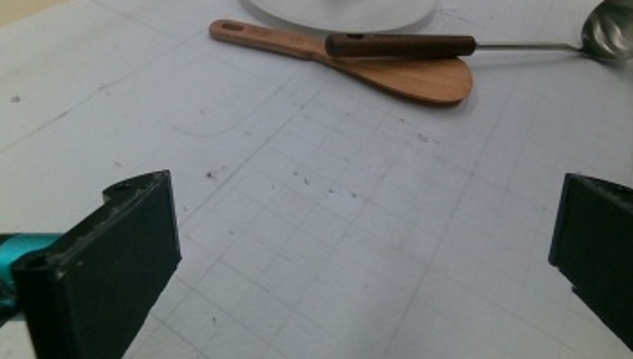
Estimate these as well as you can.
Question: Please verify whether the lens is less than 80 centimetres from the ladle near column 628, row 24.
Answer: yes

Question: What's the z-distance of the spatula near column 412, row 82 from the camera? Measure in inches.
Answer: approx. 11.8 inches

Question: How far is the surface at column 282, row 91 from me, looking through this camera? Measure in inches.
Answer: approx. 11.5 inches

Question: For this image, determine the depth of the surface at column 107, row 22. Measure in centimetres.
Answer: approx. 33.4 centimetres

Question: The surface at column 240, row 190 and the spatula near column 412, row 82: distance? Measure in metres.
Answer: approx. 0.158 metres

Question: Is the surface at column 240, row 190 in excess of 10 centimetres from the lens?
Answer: yes

